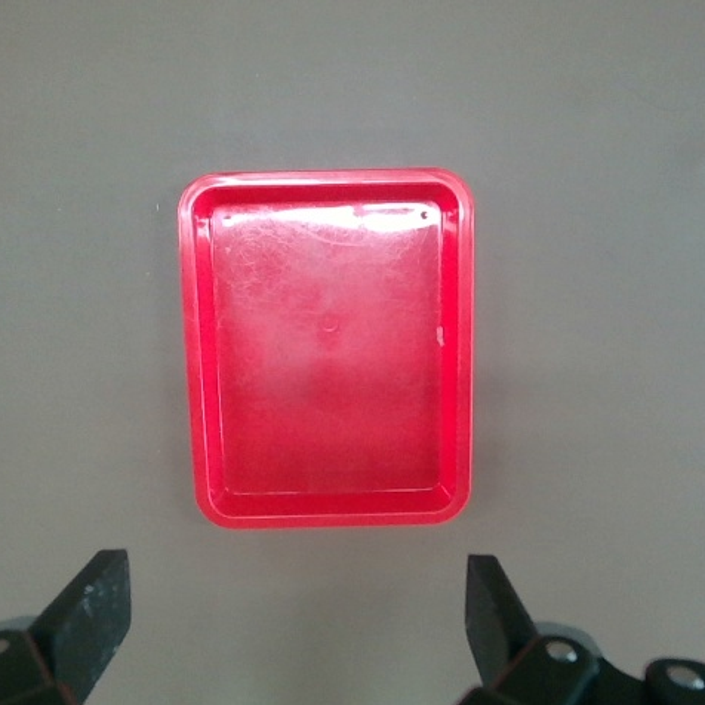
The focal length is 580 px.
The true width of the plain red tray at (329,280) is 26.4 centimetres.
